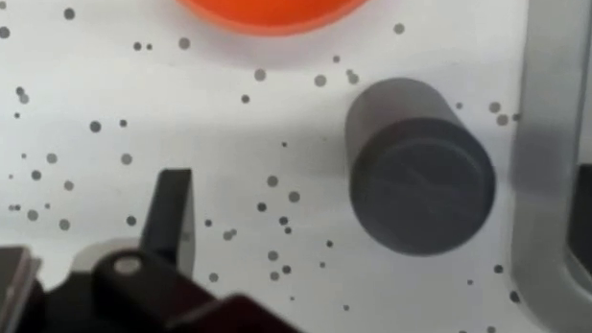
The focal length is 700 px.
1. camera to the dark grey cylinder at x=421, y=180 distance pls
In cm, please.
13.3
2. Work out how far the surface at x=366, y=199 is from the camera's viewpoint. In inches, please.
5.4
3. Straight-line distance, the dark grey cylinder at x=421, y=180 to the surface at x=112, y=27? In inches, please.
3.9
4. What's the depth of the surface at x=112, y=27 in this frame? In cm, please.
18.5
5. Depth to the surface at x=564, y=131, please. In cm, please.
18.2
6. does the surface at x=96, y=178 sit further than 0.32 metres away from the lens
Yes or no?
no
